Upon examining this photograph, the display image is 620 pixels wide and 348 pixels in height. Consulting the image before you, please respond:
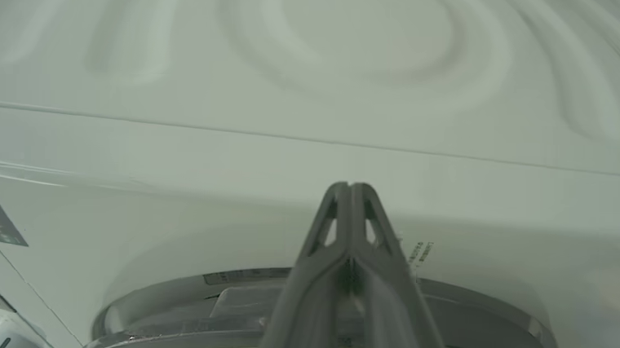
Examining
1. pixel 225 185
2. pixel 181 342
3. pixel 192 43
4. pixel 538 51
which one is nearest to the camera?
pixel 225 185

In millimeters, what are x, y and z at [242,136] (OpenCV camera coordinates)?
(-41, -23, 246)

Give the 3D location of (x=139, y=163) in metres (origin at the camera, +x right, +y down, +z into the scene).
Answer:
(-0.095, -0.006, 0.227)

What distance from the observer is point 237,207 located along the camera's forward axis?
9.07 inches

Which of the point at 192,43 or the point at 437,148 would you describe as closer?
the point at 437,148

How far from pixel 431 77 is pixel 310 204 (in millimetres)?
163

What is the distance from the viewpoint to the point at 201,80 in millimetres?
271

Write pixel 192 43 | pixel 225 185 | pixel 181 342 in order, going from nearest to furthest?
1. pixel 225 185
2. pixel 181 342
3. pixel 192 43

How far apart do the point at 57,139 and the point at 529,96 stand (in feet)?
1.107

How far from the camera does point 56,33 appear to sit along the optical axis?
283 millimetres

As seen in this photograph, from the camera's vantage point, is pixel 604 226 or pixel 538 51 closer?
pixel 604 226

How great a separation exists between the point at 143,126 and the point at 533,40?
367 millimetres

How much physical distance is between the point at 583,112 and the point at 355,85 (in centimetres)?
19.5

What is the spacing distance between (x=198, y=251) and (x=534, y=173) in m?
0.229

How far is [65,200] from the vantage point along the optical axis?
235 mm

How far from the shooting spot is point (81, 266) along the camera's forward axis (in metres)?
0.285

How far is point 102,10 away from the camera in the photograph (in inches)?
12.17

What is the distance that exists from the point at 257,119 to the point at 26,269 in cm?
20.2

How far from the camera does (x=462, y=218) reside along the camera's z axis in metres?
0.229

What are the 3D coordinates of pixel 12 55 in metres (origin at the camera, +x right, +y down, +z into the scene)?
(-0.196, -0.078, 0.265)

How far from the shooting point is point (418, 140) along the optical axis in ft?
0.867

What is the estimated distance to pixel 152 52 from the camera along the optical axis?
282 mm

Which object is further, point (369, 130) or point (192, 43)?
point (192, 43)
